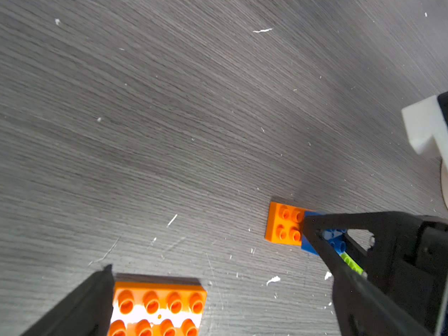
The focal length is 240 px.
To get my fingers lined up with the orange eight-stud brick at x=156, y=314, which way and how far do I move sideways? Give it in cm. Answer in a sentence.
Taken left-right from the claw, the orange eight-stud brick at x=156, y=314 is located 4.0 centimetres to the left.
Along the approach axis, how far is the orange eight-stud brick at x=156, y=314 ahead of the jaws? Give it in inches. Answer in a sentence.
Looking down the gripper's axis, the fingertips are behind the orange eight-stud brick at x=156, y=314 by 1.2 inches.
